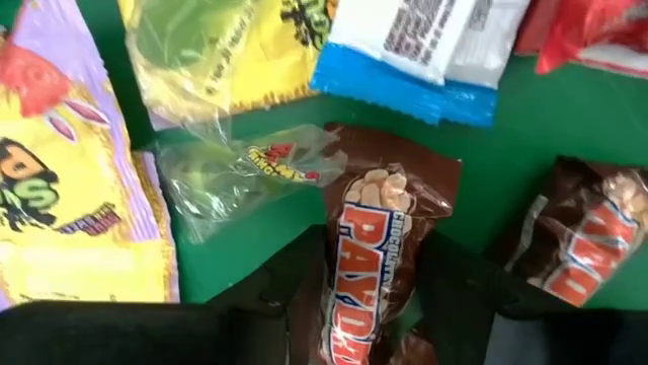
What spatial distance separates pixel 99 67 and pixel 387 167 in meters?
0.09

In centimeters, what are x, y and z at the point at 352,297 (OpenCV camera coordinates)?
(0.7, 3.2, 9.3)

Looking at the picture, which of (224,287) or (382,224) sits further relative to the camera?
(224,287)

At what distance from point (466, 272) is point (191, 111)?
0.294 feet

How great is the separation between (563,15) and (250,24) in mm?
75

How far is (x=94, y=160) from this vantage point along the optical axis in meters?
0.10

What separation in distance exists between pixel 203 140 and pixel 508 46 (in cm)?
9.2

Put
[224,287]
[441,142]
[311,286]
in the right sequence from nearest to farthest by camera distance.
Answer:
1. [311,286]
2. [441,142]
3. [224,287]

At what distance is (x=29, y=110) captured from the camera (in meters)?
0.09

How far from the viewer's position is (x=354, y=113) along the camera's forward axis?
103mm

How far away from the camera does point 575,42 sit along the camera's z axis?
0.07 meters

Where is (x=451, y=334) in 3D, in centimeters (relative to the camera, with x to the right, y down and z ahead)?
(2.9, 3.5, 7.6)

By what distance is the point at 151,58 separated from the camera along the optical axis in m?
0.10

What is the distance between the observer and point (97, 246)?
115 mm

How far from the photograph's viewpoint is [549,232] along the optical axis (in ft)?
0.29

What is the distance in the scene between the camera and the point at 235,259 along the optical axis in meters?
0.12

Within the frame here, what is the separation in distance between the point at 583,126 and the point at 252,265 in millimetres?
118

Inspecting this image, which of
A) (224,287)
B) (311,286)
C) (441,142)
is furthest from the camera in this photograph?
(224,287)

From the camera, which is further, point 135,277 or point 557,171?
point 135,277

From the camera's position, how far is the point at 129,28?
0.10 meters

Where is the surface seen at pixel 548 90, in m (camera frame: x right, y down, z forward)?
(0.066, -0.028, 0.096)

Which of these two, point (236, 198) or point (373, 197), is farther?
point (236, 198)
